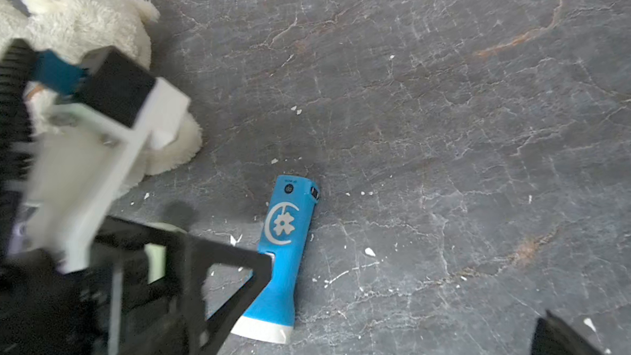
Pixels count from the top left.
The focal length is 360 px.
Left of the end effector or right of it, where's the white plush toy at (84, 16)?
The answer is left.

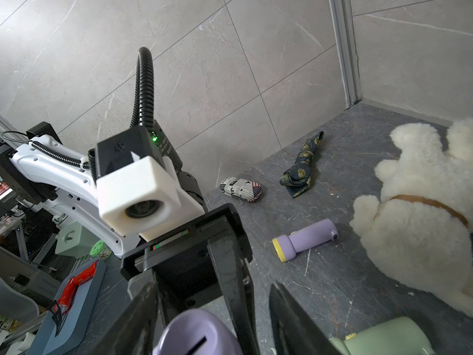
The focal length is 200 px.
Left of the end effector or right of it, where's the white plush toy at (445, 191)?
The answer is right.

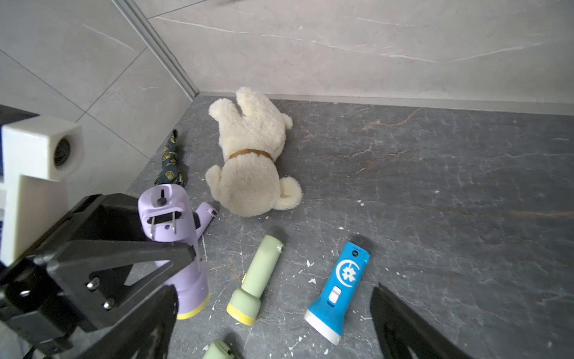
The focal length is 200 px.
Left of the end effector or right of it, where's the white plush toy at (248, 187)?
The answer is left.

